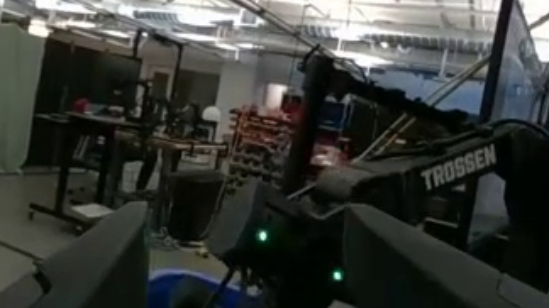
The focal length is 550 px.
> What's the camera's distance to pixel column 63, row 275? I need it in metres. Number only.
0.07
> From the camera's point of view, is pixel column 100, row 17 more than 12 m away? True or false?
False.
> how far away is pixel column 258, row 95 from the camera in this shot
I need it in metres. Number only.
5.25
